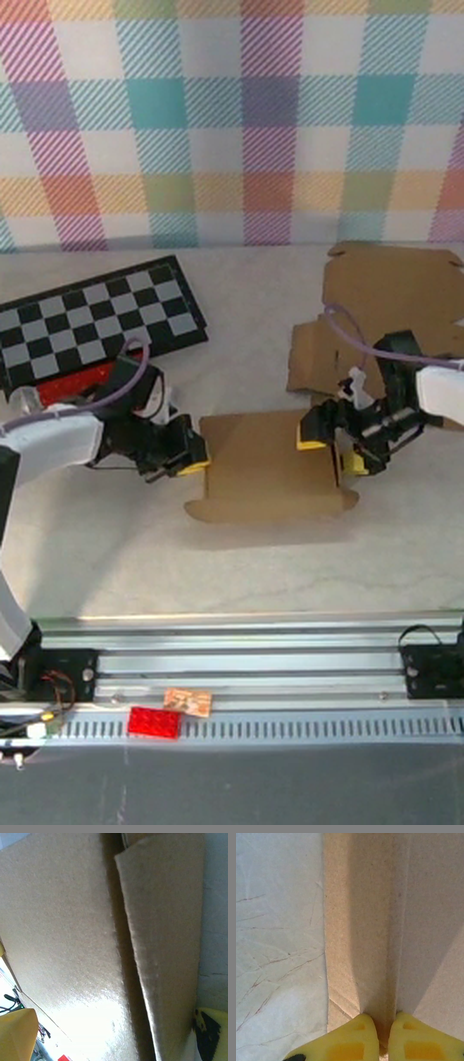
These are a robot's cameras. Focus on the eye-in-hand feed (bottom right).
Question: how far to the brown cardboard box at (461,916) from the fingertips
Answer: ~5.8 centimetres

